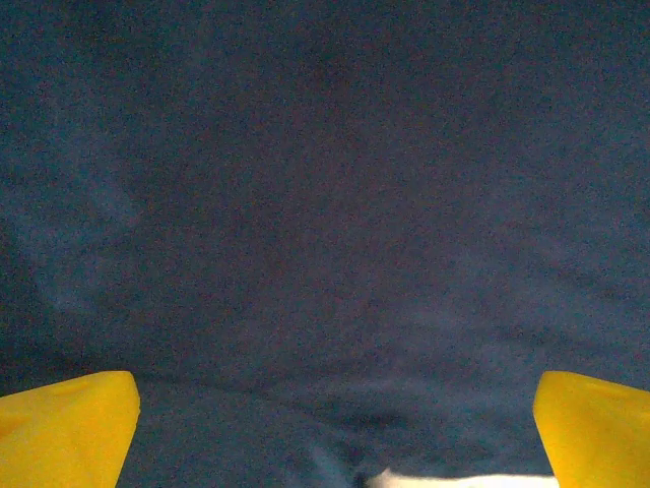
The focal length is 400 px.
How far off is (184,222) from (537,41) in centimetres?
14.8

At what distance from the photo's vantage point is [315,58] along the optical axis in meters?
0.135

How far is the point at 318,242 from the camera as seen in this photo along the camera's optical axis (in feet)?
0.508

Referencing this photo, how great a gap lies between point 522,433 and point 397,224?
0.132 m

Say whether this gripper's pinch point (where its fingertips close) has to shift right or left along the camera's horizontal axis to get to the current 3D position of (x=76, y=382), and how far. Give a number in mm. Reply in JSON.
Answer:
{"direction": "left", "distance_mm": 55}

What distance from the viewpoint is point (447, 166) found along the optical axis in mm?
157

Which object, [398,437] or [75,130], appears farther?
[398,437]

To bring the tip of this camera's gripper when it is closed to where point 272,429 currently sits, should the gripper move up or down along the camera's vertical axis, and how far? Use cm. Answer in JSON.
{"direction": "down", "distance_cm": 4.5}

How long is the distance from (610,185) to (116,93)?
0.200 metres

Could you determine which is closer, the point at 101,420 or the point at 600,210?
the point at 101,420

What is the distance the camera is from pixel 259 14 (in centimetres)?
12.7

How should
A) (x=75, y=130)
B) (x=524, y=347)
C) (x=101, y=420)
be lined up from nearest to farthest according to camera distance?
(x=101, y=420) < (x=75, y=130) < (x=524, y=347)

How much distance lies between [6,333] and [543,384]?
0.557 feet

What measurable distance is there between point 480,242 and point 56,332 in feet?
0.553

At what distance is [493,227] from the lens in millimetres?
169

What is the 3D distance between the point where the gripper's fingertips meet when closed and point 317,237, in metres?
0.072

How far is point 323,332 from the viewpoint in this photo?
6.54 inches

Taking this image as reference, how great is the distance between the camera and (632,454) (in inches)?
2.54

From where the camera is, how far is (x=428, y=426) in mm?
186

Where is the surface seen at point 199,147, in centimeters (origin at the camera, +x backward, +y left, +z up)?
(-13.6, 4.5, 3.3)

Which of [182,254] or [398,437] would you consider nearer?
[182,254]

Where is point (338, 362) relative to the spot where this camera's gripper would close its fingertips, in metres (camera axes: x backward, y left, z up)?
(-0.078, -0.002, -0.015)

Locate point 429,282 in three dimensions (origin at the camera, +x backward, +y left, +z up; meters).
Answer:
(-0.170, -0.042, -0.016)

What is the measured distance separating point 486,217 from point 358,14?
93 mm

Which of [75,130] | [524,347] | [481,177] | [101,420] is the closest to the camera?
[101,420]

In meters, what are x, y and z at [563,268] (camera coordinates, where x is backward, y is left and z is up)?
(-0.182, -0.108, -0.011)

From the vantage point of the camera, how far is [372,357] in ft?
0.571
